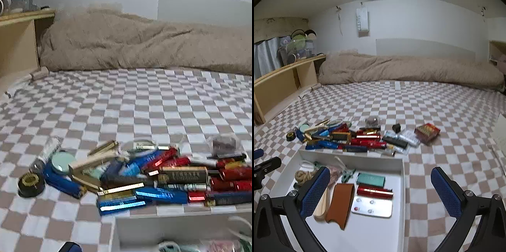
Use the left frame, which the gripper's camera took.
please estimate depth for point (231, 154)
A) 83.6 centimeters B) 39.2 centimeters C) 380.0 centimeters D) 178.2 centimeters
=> B
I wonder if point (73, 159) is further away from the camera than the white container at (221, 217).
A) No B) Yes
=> B
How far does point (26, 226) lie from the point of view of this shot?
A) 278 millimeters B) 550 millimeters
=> A
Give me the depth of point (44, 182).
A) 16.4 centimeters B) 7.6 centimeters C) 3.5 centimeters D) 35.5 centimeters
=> D
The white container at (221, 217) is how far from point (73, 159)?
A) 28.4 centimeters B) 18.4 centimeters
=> A
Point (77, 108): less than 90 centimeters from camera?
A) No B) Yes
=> B
